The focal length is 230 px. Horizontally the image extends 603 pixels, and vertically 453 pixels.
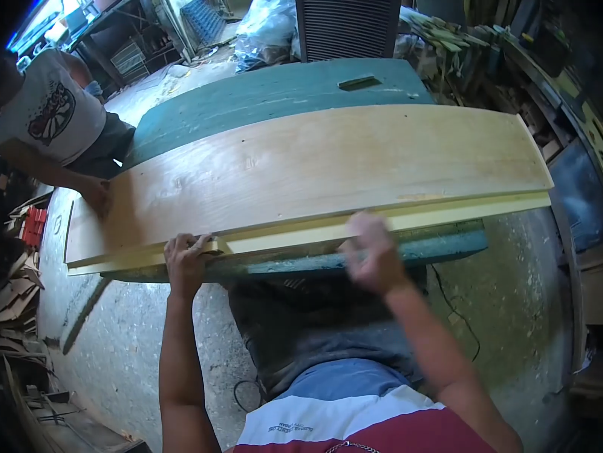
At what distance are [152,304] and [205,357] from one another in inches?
21.04

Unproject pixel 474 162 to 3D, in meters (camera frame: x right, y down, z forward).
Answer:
(0.446, -0.172, 0.460)

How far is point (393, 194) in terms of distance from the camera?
47.5 cm

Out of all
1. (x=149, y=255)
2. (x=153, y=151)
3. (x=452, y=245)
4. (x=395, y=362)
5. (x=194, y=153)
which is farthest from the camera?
(x=153, y=151)

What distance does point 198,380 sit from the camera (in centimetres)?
34.8

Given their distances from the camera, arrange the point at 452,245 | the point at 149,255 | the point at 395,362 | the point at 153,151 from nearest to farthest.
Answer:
the point at 395,362
the point at 452,245
the point at 149,255
the point at 153,151

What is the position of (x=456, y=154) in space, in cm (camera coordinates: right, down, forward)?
(39.3, -19.0, 47.4)

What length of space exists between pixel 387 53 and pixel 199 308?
1839mm

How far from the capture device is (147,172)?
1.958 feet

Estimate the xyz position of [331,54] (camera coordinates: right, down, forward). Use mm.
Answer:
(197, -1224, 1298)

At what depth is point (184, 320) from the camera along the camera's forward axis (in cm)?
39.1

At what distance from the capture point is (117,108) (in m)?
1.927

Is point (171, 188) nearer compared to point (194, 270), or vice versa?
point (194, 270)

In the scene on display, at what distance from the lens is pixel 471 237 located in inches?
18.12

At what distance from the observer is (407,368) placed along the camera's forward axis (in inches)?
16.59

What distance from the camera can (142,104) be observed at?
174.4 cm

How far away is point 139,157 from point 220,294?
82.2 centimetres

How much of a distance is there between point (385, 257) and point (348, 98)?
54.3 centimetres

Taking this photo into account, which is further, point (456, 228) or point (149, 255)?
point (149, 255)

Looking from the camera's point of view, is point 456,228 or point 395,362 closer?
point 395,362

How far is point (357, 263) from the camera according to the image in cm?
39.4

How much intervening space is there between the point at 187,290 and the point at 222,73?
2345mm

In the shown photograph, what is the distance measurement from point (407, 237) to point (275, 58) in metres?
2.156
